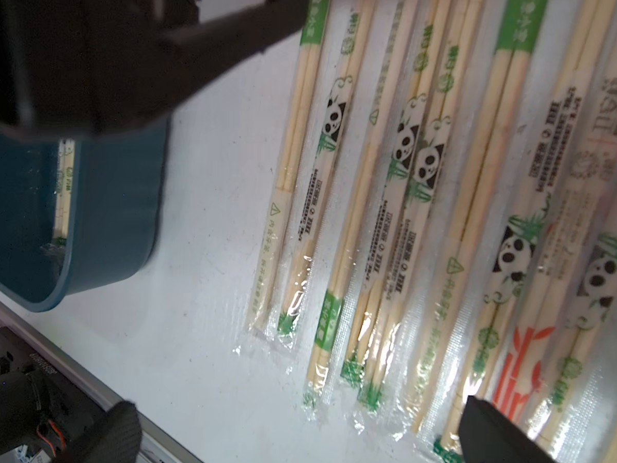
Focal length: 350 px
The 3D distance between the surface at (x=258, y=111) and the surface at (x=204, y=402) comes to 7.1 inches.
In camera coordinates, the surface at (x=118, y=376) has a depth of 11.2 inches.
Weighing the surface at (x=139, y=275) against the surface at (x=258, y=111) for camera distance, the nearer is the surface at (x=258, y=111).
The surface at (x=204, y=402) lies at roughly 9.2 inches from the camera.
A string stretched from the surface at (x=519, y=353) to the surface at (x=421, y=394) would measure 1.8 inches.
